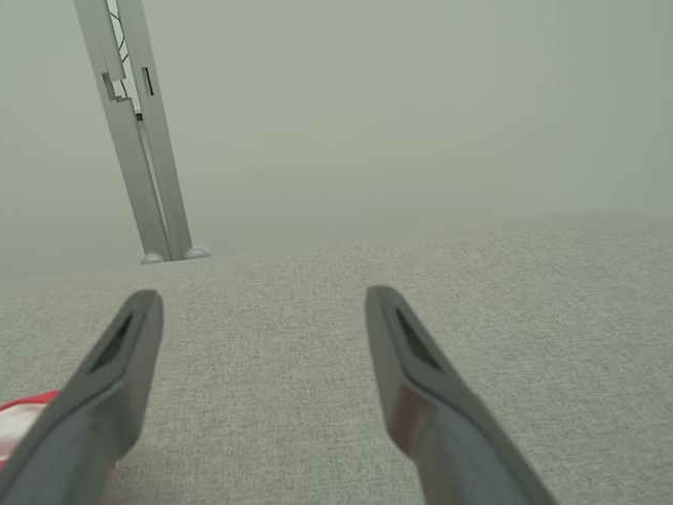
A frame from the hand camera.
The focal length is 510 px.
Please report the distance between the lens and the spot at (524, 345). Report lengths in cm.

31.4cm.

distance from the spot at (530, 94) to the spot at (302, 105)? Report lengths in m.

0.292m.

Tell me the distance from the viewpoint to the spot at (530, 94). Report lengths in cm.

71.1cm.

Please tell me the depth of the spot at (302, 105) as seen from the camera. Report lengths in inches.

26.6in.

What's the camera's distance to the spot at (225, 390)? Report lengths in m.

0.278m.

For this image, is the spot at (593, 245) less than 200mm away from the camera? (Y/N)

N.

